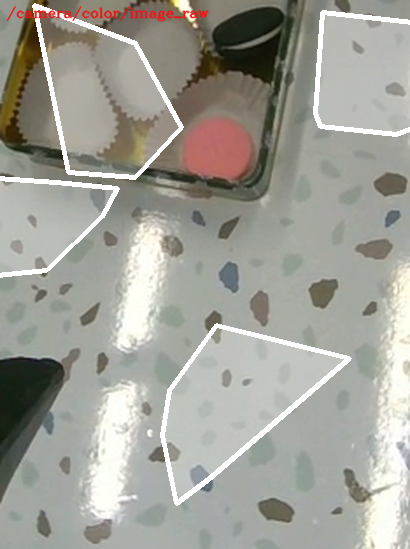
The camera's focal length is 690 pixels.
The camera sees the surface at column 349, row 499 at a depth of 42.1 centimeters.
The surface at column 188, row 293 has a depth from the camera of 44.4 centimeters.
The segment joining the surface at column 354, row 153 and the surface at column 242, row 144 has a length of 6.9 centimeters.
